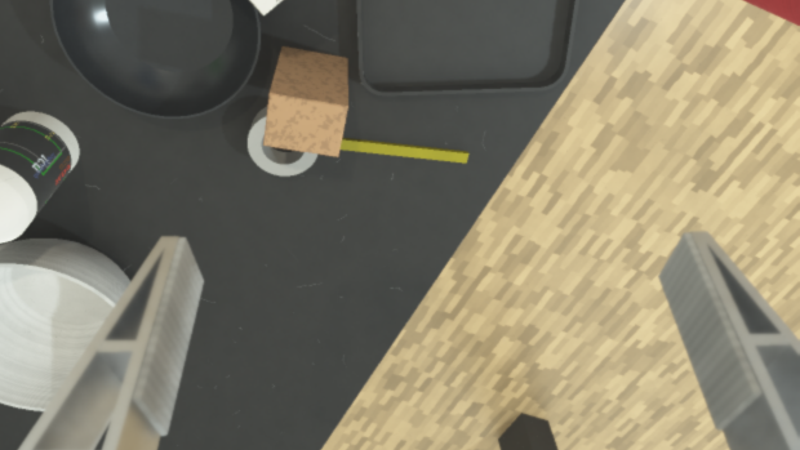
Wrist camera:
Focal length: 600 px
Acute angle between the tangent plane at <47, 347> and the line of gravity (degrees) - 34 degrees
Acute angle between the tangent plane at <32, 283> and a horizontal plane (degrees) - 0 degrees
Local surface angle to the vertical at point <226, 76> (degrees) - 42 degrees
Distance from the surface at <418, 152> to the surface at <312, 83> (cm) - 12.3cm
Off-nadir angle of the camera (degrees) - 36 degrees
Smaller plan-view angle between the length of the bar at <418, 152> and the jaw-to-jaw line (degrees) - 9 degrees
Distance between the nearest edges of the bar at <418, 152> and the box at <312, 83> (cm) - 2.9cm
